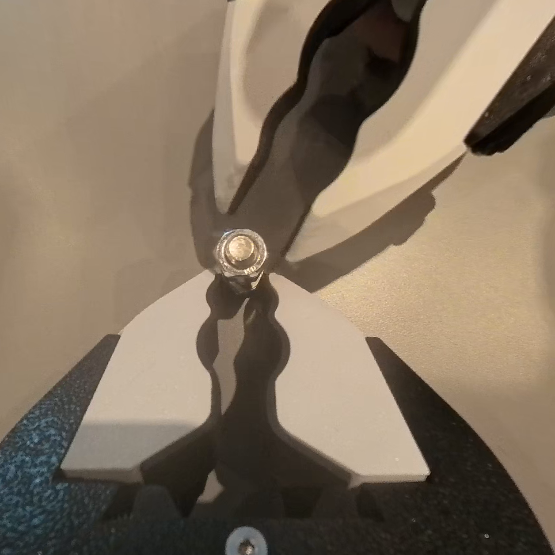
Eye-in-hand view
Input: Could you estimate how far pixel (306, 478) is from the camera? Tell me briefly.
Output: Pixel (306, 478) sits about 6.8 centimeters away.
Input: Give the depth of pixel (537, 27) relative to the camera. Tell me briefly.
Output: I'd estimate 9.0 centimeters.
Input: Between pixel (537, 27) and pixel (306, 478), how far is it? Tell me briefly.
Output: Estimated: 11.0 centimeters.
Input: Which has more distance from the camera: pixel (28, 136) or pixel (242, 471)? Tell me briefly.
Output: Farther: pixel (28, 136)
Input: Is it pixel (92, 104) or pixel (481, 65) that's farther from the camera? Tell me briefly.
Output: That's pixel (92, 104).
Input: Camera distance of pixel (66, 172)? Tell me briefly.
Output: Maybe 15.3 centimeters.
